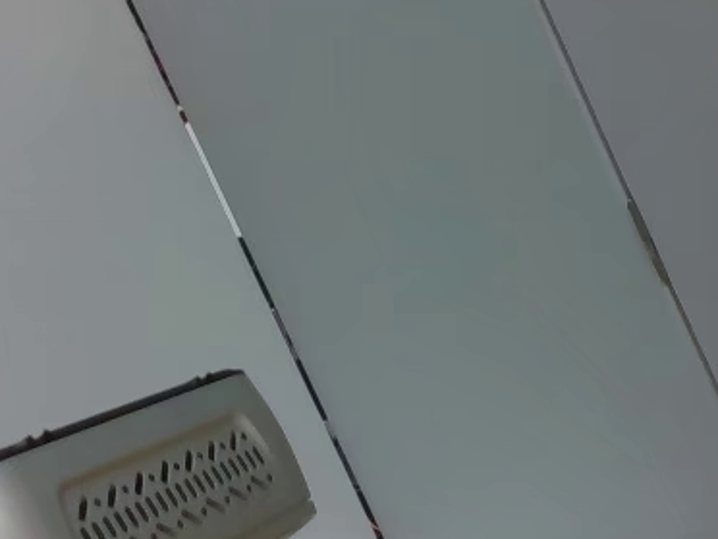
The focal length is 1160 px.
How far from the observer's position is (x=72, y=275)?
2.899 feet

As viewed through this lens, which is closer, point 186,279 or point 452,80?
point 452,80

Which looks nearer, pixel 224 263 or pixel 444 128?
pixel 444 128

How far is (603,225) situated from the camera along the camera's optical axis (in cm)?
62.4

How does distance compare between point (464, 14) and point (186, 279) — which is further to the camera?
point (186, 279)

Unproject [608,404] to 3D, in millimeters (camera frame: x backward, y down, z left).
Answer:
(-677, 79, -146)

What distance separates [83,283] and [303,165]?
194mm

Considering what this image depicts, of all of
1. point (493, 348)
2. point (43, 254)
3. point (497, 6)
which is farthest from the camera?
point (43, 254)

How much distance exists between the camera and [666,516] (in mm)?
677

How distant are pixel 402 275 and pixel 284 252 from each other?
143 millimetres

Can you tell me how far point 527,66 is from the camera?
24.51 inches

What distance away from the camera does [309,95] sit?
0.794m

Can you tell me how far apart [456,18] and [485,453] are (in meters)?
0.305

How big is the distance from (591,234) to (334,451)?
0.394m

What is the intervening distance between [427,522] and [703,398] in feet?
1.089

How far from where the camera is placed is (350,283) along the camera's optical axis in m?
0.848

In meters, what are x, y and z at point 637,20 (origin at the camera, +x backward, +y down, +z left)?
(-0.553, -0.119, -0.133)

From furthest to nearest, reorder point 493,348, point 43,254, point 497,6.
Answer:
point 43,254 > point 493,348 > point 497,6

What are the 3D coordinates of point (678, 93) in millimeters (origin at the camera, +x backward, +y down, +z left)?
(-551, -84, -152)

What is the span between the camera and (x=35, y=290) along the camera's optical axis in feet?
2.856

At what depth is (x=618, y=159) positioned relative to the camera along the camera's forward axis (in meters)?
0.598

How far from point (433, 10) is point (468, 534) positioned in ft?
1.293

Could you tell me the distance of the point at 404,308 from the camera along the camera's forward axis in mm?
804
